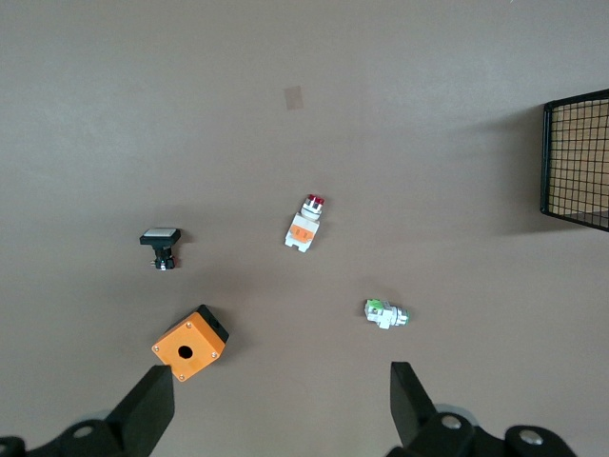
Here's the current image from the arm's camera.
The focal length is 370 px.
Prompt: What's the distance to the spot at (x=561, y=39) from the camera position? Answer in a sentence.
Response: The spot at (x=561, y=39) has a depth from the camera of 49.4 centimeters.

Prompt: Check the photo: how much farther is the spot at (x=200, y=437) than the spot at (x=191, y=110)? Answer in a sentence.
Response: Along the optical axis, the spot at (x=200, y=437) is offset behind the spot at (x=191, y=110) by 12.4 centimeters.

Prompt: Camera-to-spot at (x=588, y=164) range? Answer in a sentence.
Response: From the viewpoint of this photo, the spot at (x=588, y=164) is 51.1 centimeters away.

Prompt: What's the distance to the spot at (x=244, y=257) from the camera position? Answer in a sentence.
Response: Measured from the camera, the spot at (x=244, y=257) is 57.3 centimeters away.

